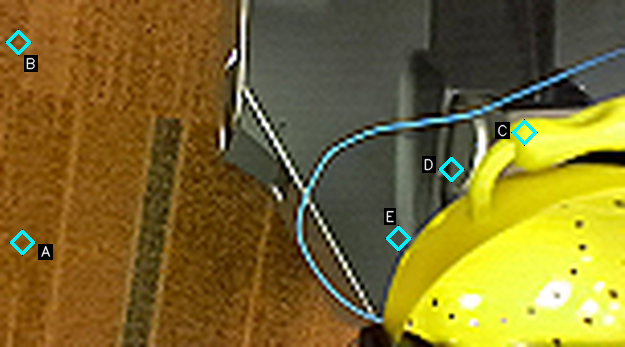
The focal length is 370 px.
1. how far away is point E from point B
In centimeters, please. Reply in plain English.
67.9 cm
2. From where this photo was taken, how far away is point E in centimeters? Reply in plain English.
It's 42.8 cm away.
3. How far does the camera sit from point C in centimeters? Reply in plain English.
I'd say 12.6 cm.
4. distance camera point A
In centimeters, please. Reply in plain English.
I'd say 64.9 cm.
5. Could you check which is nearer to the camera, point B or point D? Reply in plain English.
Point D sits closer.
